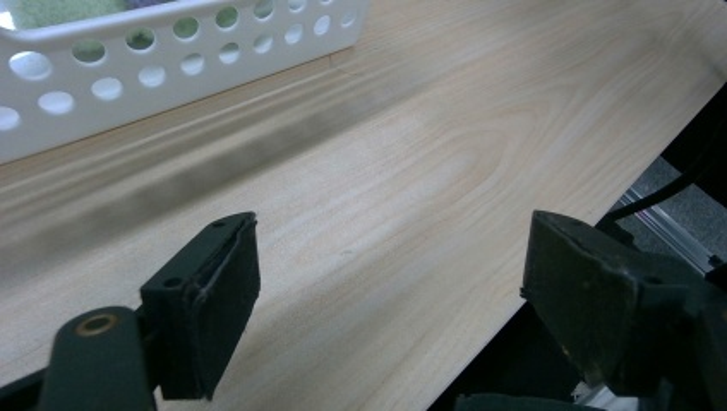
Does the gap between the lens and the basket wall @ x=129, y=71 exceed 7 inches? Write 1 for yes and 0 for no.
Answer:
0
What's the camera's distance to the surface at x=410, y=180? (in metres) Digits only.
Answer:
0.164
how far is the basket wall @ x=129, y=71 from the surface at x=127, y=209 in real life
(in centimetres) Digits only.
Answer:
4.7
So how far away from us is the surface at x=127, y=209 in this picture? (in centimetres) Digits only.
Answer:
12.8
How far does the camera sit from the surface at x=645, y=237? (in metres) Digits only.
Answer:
0.870
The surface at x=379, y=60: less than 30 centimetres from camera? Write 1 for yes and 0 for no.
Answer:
1
